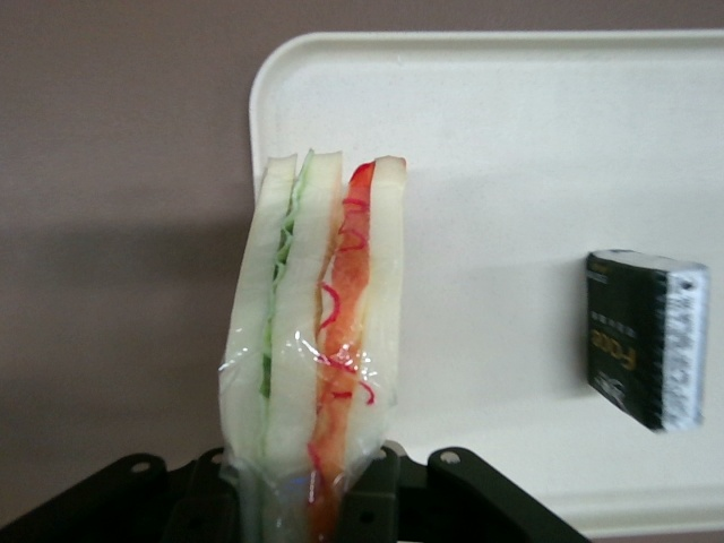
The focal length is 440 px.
Question: Range to the sandwich near (318, 341)?
Answer: 11.0 cm.

Question: Tell me the distance from the viewpoint to the small black packet near (645, 337).
Answer: 18.5 cm.

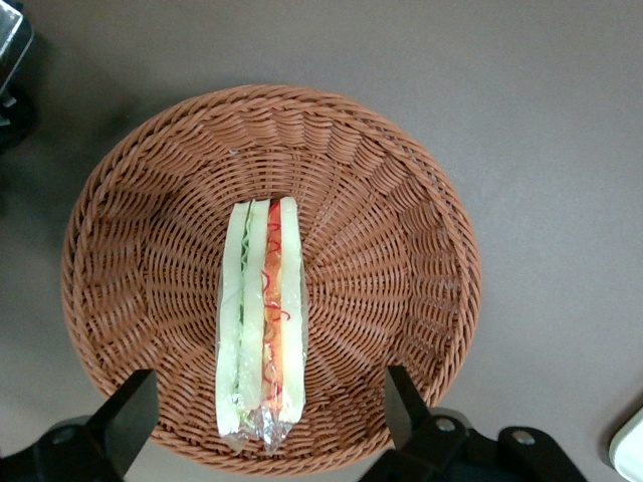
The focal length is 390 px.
Question: Range to the round reddish-brown woven wicker basket near (357, 261)?
Answer: 30.7 cm.

Question: Tell me the distance from the viewpoint to the spot at pixel (164, 115).
Answer: 23.8 cm.

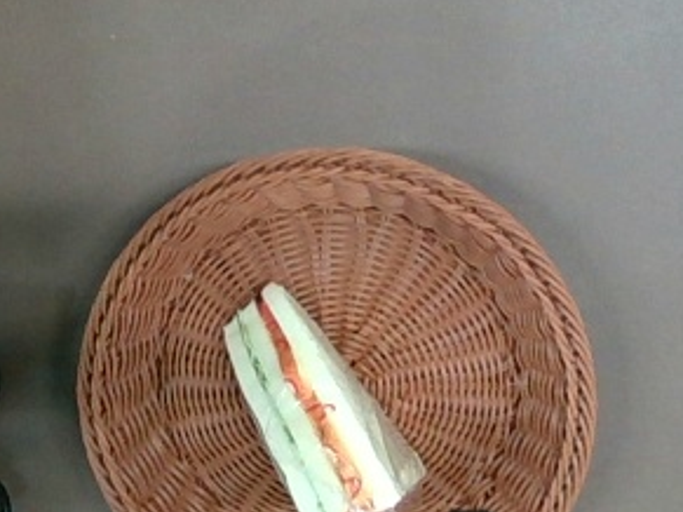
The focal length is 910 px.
Question: Range to the spot at pixel (447, 358)?
Answer: 54.8 cm.

Question: Tell me the distance from the viewpoint to the basket near (489, 285).
Answer: 53.8 cm.

